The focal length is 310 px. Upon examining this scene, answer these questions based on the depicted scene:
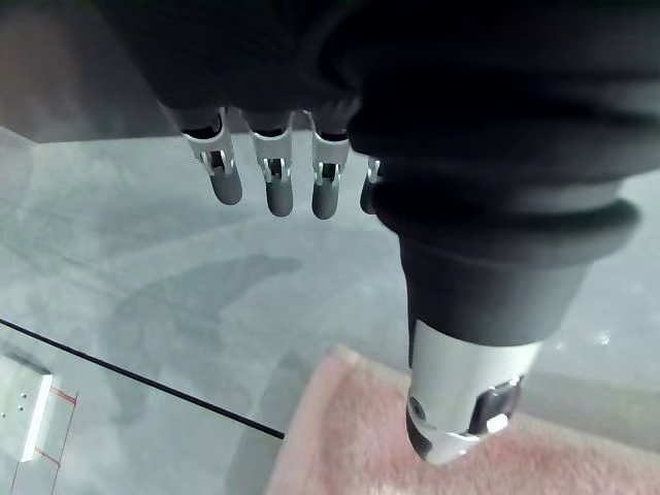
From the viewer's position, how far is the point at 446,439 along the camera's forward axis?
0.083 m

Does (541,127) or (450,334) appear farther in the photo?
(450,334)

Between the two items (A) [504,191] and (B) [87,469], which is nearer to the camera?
(A) [504,191]

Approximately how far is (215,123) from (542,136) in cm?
9.9

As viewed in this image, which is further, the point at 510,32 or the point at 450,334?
the point at 450,334

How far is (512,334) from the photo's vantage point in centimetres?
5.9

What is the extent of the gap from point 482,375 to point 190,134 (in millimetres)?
124

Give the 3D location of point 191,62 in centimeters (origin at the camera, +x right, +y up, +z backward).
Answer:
(-3.2, 4.3, -6.9)

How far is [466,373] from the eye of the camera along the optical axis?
0.227 ft

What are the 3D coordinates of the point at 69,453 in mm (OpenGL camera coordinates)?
(-194, -141, -226)

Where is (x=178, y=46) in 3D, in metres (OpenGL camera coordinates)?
(-0.033, 0.044, -0.066)

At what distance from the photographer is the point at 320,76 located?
0.201 feet

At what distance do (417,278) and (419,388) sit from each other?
3.3 cm

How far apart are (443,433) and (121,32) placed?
11.9 centimetres

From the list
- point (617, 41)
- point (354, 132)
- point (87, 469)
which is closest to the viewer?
point (617, 41)

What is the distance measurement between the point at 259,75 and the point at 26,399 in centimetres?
33.5

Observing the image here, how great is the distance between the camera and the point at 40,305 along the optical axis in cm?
26.9

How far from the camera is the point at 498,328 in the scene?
6.0 centimetres

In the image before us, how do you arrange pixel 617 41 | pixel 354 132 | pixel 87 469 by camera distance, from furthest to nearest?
pixel 87 469 > pixel 354 132 > pixel 617 41

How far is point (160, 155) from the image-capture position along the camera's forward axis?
0.849ft

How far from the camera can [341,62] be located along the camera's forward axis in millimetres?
55

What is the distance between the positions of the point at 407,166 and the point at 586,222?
29 mm

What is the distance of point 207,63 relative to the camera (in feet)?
0.224
